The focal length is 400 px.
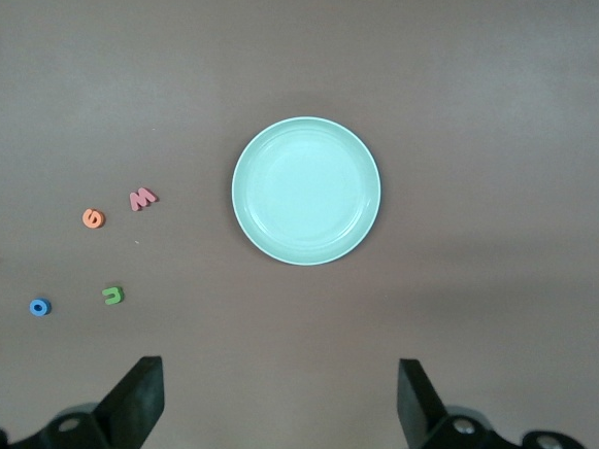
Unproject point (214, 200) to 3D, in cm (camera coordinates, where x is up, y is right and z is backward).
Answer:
(3.4, -11.8, -56.3)

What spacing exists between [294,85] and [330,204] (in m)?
0.167

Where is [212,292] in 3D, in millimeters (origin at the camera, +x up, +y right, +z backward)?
(-100, -126, -586)

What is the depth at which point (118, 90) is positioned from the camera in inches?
21.20

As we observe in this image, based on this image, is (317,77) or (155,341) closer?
(317,77)

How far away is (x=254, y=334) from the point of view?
1.954 feet

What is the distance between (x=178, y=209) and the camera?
0.565 metres

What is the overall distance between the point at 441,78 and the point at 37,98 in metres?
0.545

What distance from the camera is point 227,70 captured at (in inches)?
20.97

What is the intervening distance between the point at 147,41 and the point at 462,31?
41.7 centimetres

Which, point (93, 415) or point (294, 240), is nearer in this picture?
point (93, 415)

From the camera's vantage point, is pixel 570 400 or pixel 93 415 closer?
pixel 93 415

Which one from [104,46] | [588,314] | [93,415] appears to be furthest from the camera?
[588,314]

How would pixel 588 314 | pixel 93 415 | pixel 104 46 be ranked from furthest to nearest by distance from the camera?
pixel 588 314, pixel 104 46, pixel 93 415

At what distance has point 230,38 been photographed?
0.525 m

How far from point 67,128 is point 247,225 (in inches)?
10.98

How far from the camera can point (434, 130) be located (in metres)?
0.542

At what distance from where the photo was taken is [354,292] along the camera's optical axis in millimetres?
582

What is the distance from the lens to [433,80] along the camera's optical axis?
0.531 metres

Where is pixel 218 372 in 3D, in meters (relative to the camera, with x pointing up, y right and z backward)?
(-0.224, -0.123, -0.607)

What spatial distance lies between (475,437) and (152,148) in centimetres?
53.8

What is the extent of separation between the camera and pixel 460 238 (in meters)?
0.566

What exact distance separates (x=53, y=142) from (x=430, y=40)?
529 mm
